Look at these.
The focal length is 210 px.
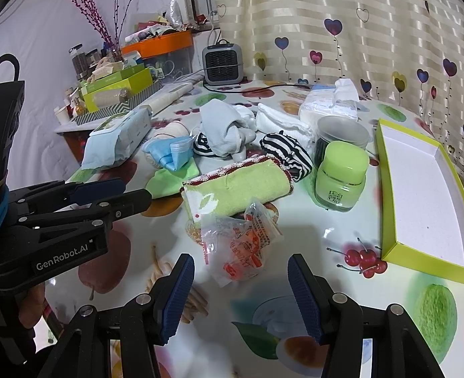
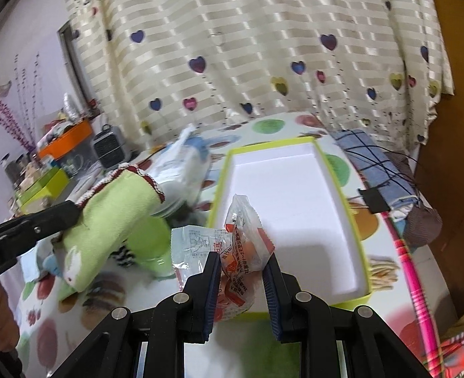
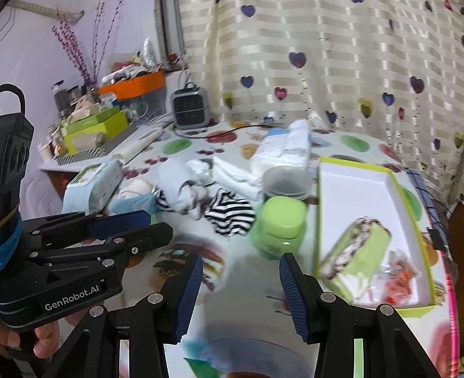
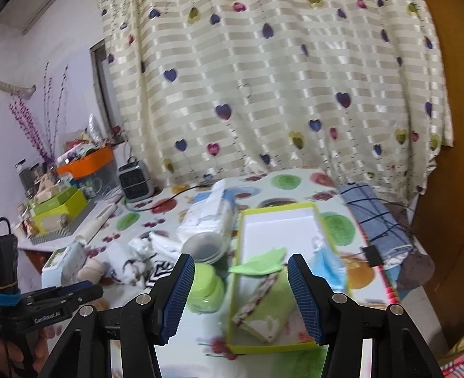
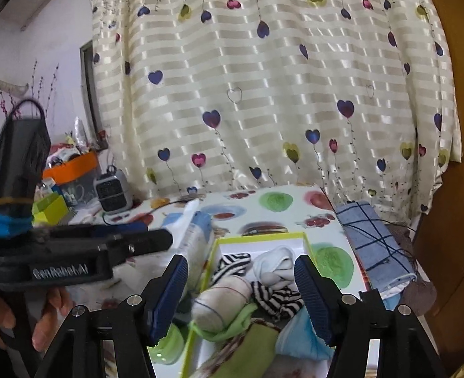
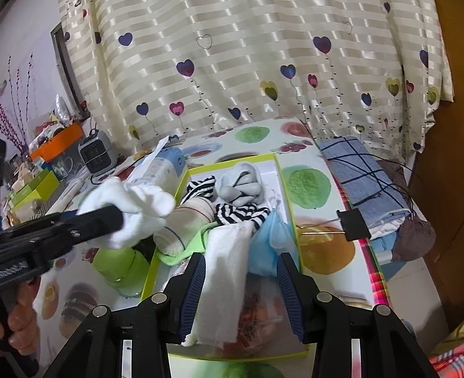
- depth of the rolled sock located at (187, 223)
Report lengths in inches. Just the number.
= 8.3
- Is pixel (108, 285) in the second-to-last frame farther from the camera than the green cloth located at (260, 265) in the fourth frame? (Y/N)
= Y
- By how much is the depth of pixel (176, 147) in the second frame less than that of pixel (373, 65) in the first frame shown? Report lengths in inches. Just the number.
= 6.3
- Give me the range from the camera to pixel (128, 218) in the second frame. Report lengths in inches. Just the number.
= 5.3
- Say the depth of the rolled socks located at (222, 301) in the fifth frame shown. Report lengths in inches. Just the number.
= 7.7
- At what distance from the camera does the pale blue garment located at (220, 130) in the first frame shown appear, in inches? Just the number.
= 9.8
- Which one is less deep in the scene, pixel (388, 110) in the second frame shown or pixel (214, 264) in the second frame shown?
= pixel (214, 264) in the second frame shown
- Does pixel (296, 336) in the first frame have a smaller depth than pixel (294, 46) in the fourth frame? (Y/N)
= Y
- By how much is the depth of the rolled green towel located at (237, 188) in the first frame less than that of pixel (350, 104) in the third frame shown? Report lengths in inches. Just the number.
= 15.3
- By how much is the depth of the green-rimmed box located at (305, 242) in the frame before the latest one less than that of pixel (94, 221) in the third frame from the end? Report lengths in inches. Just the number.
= 9.0
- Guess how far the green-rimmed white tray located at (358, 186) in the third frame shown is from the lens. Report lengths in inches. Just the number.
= 12.8
